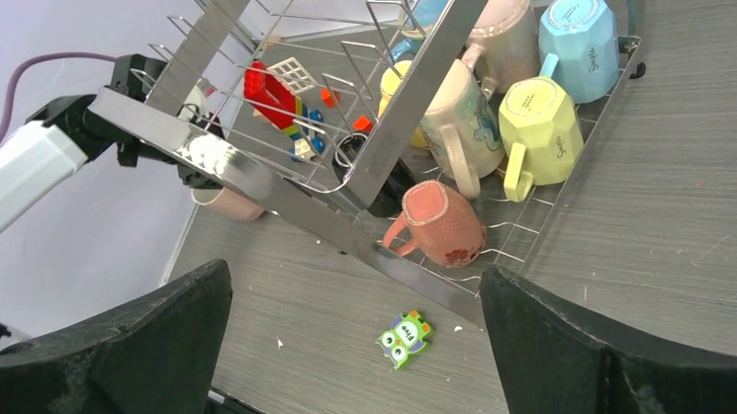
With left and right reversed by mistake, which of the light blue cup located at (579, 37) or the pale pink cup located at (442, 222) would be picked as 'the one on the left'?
the light blue cup
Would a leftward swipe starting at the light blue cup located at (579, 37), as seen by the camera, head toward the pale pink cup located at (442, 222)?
yes
